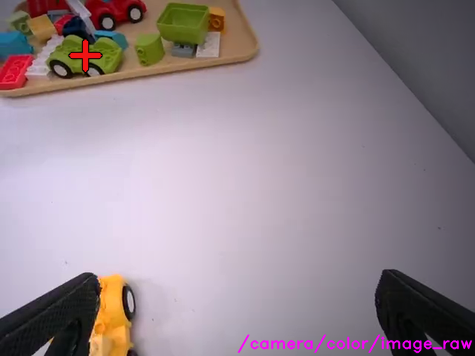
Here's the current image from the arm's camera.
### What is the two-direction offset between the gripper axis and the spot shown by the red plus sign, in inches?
8.3 inches to the left and 2.2 inches up in the end effector's frame.

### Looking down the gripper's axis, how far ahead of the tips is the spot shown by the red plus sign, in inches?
It's 14.1 inches.

